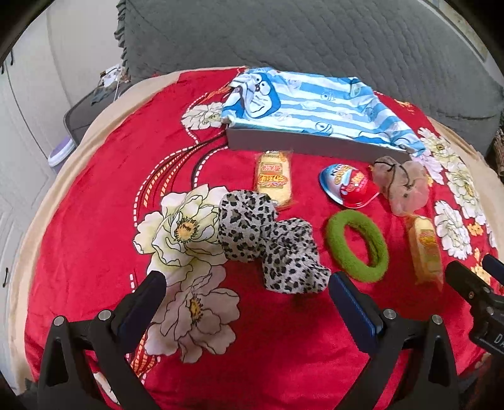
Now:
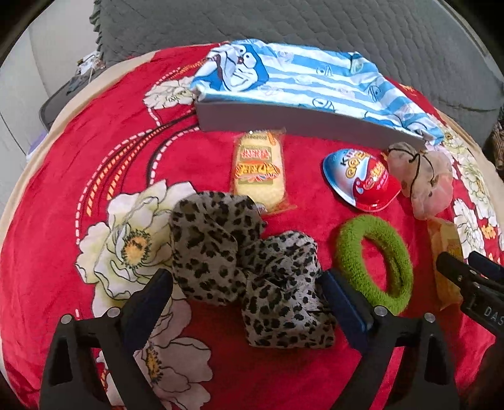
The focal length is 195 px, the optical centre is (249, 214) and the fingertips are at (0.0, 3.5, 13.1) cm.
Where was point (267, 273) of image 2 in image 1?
[278, 242]
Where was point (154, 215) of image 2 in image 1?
[199, 207]
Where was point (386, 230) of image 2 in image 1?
[364, 220]
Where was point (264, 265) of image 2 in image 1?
[277, 238]
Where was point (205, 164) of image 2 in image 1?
[235, 174]
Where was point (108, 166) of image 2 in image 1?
[160, 171]
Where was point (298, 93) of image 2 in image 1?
[304, 118]
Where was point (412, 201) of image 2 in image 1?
[389, 201]
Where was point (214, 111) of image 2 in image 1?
[240, 135]
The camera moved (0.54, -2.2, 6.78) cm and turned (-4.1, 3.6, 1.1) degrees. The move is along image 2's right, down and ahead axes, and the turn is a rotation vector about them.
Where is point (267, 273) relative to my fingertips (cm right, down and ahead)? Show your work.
In image 1: (278, 242)
Lens distortion: small
Without the rotation = (278, 242) rotated by (4.1, -3.6, -1.1) degrees = (266, 227)
Shift in y = 227 - 273 = -46 px
Pixels from centre = 227 - 214 = 13 px
Depth = (focal length · move down - pixels from centre · move ahead) / shift = (195 · (-2.2) - 13 · 6.78) / (-46) = (-429 - 88.14) / (-46) = -517.14 / (-46) = 11.2 cm
Right of the camera = (x - centre x) · depth / focal length = (267 - 249) · 11.2 / 195 = 1.0 cm
Down from the camera = (y - centre y) · depth / focal length = (273 - 214) · 11.2 / 195 = 3.4 cm
From the fingertips = (right, down, depth) - fingertips = (1.0, 3.4, 11.2) - (0.0, 3.5, 13.1) = (1.0, -0.1, -1.9) cm
Between the fingers? yes
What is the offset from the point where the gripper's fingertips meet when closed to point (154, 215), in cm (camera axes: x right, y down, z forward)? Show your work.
In image 1: (199, 207)
Lens distortion: too large to triangulate
Depth ≈ 13.3 cm
Right of the camera ≈ -7.1 cm
Down from the camera ≈ 0.0 cm
From the fingertips = (right, down, depth) - fingertips = (-7.1, 0.0, 13.3) - (0.0, 3.5, 13.1) = (-7.1, -3.5, 0.2) cm
Between the fingers? no
